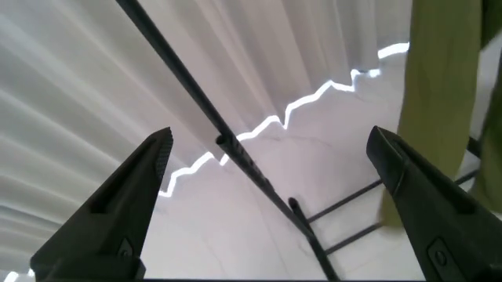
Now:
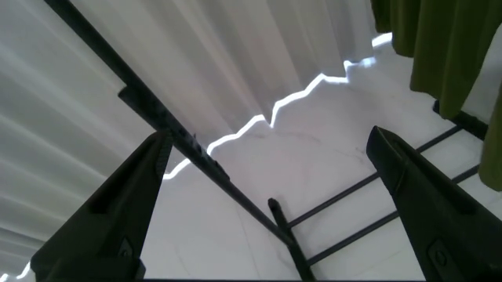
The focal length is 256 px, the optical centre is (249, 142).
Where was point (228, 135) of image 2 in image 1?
[244, 133]
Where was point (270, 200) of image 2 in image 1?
[290, 199]
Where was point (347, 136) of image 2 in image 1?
[356, 142]
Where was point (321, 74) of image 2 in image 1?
[330, 80]
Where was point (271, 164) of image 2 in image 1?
[287, 164]
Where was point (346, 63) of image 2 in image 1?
[353, 71]
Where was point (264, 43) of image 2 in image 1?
[284, 54]
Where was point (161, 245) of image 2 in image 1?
[189, 236]
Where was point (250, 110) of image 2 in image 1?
[265, 110]
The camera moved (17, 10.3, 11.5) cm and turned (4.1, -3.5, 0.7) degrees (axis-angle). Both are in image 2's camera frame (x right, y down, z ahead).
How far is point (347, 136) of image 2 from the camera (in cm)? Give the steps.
In image 1: (356, 142)
Lens distortion: small
Without the rotation = (356, 142) rotated by (-4.1, 3.5, -0.7) degrees = (375, 159)
Parallax in x = 375 - 347 = 28 px
Pixels from centre = 375 - 249 = 126 px
Depth = (focal length * move right - pixels from centre * move ahead) / parallax = (256 * 17 - 126 * 11.5) / 28 = (4352 - 1449) / 28 = 2903 / 28 = 103.7 cm
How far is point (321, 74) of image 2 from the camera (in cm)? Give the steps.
In image 1: (330, 80)
Lens distortion: small
Without the rotation = (330, 80) rotated by (-4.1, 3.5, -0.7) degrees = (346, 97)
Parallax in x = 346 - 321 = 25 px
Pixels from centre = 346 - 249 = 97 px
Depth = (focal length * move right - pixels from centre * move ahead) / parallax = (256 * 17 - 97 * 11.5) / 25 = (4352 - 1115.5) / 25 = 3236.5 / 25 = 129.5 cm
